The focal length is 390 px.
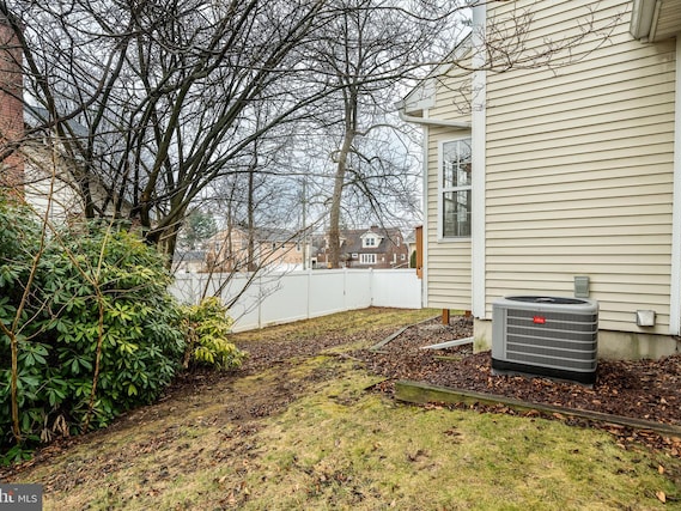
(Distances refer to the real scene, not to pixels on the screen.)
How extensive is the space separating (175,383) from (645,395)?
4828 mm

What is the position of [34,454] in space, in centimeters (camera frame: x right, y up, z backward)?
(-248, -161, -318)

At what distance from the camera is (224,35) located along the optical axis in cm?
399

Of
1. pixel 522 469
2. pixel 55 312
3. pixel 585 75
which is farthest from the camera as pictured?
pixel 585 75

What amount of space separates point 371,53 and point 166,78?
2280 millimetres

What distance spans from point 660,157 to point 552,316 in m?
2.03

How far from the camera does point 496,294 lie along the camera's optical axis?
4.81 metres

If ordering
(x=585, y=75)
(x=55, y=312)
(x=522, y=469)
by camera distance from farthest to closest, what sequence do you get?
(x=585, y=75), (x=55, y=312), (x=522, y=469)

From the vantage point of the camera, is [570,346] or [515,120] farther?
[515,120]

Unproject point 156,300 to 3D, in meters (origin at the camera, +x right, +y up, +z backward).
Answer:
(-2.03, -0.50, -4.31)

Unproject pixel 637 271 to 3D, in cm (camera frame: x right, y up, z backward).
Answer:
(298, -16, -391)

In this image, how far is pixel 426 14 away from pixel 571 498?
4464mm

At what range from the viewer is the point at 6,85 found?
412cm

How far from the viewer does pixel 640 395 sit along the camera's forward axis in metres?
3.07

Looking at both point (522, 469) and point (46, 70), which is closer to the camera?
point (522, 469)

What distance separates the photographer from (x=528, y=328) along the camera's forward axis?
11.4 ft

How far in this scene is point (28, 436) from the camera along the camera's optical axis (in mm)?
3223

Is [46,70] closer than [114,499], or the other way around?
[114,499]

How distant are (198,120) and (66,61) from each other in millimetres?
1781

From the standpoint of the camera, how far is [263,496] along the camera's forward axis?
92.8 inches

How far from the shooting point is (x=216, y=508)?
2.29 meters

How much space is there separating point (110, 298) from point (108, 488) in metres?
1.73

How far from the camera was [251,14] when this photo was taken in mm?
4400
